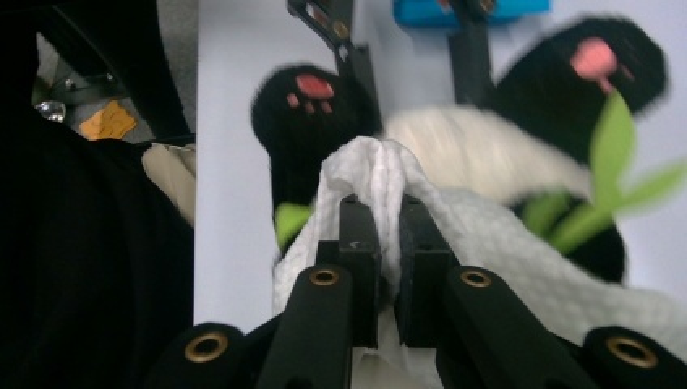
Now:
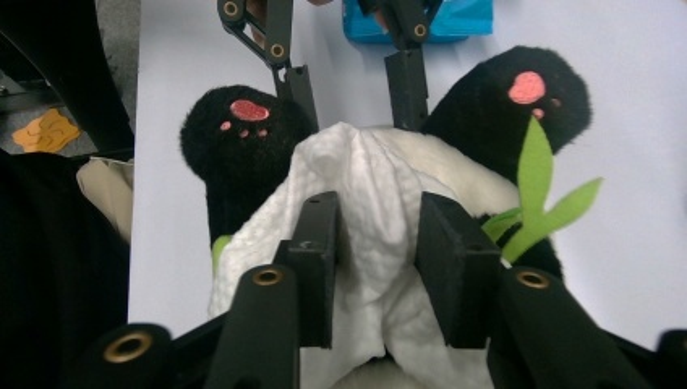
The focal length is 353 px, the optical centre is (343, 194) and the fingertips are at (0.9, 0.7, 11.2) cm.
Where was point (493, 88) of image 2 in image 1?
[557, 63]
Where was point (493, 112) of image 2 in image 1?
[556, 86]
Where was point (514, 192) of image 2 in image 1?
[577, 167]
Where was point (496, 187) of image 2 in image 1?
[556, 162]
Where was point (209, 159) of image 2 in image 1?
[278, 132]
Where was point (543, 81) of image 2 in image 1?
[614, 53]
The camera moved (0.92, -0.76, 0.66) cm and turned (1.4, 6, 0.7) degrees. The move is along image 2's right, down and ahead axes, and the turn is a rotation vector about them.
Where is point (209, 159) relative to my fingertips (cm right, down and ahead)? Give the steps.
Match in image 1: (278, 132)
Lens distortion: small
Corrected for the turn = (278, 132) rotated by (-1.4, -6, -0.7) degrees = (239, 140)
Disparity in x = 239 − 209 = 30 px
Pixels from centre = 239 − 343 = -104 px
Depth = (focal length × move right − pixels from centre × move ahead) ÷ disparity = (353 × 0.92 − (-104) × 0.66) ÷ 30 = (324.76 − (-68.64)) ÷ 30 = 393.4 ÷ 30 = 13.1 cm
Right of the camera = (x − centre x) × depth ÷ focal length = (209 − 343) × 13.1 ÷ 353 = -5.0 cm
Down from the camera = (y − centre y) × depth ÷ focal length = (159 − 194) × 13.1 ÷ 353 = -1.3 cm
From the fingertips = (right, down, depth) − fingertips = (-5.0, -1.3, 13.1) − (0.9, 0.7, 11.2) = (-5.9, -2.0, 1.9) cm
Between the fingers? no
